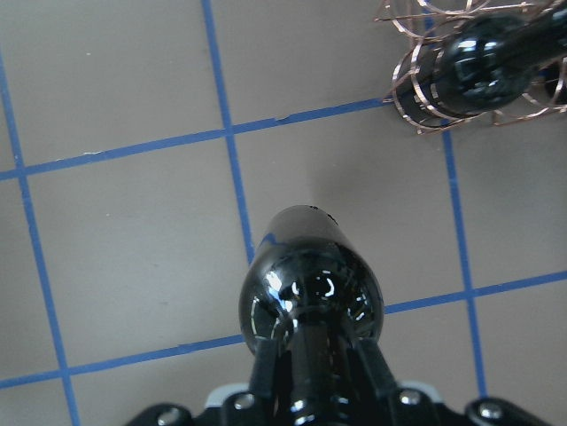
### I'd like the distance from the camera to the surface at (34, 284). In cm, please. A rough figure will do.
about 47 cm

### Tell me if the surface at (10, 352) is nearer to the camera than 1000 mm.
yep

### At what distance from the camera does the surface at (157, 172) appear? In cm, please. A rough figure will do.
about 47 cm

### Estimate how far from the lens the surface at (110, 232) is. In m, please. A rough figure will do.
about 0.47 m

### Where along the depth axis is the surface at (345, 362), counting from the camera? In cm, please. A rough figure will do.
about 14 cm

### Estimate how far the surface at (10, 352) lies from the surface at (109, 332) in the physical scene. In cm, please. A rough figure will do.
about 12 cm

